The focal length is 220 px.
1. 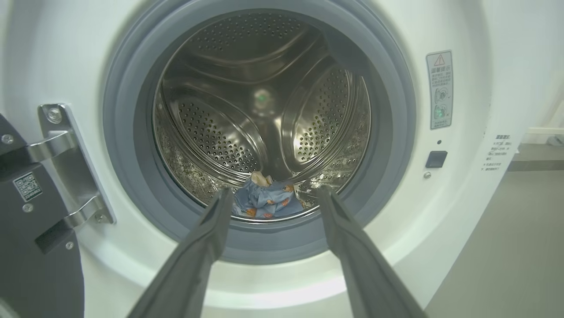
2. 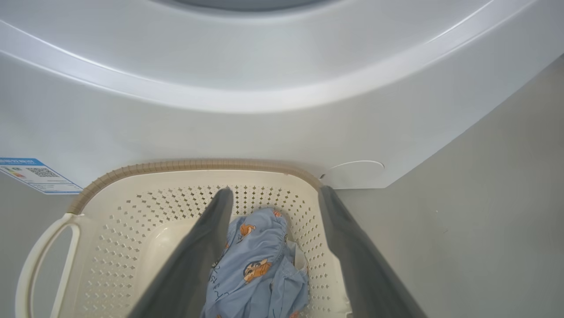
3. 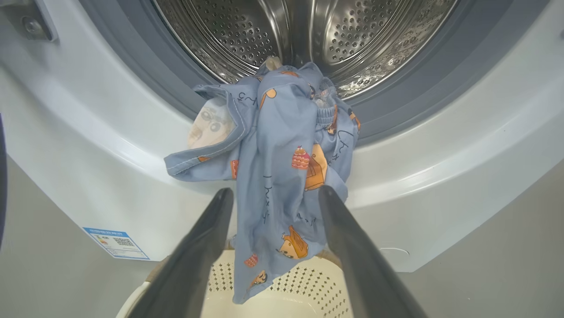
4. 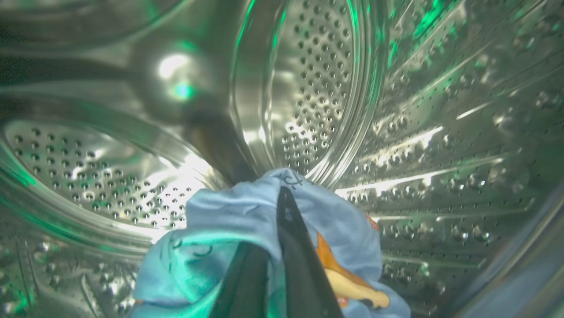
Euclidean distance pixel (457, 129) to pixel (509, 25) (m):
0.086
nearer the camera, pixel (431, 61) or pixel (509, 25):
pixel (509, 25)
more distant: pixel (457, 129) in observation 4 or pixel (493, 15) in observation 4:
pixel (457, 129) in observation 4
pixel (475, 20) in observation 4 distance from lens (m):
0.168
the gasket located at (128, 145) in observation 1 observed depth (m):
0.207
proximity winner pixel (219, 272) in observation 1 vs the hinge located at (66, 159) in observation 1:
hinge located at (66, 159) in observation 1
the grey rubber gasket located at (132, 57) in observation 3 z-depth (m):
0.157
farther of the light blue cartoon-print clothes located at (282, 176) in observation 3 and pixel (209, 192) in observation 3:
pixel (209, 192) in observation 3
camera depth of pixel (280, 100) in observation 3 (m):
0.173
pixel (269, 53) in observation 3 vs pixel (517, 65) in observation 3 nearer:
pixel (517, 65) in observation 3
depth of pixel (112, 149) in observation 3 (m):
0.201
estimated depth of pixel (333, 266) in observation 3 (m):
0.303
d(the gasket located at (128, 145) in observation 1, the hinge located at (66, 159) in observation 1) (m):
0.056
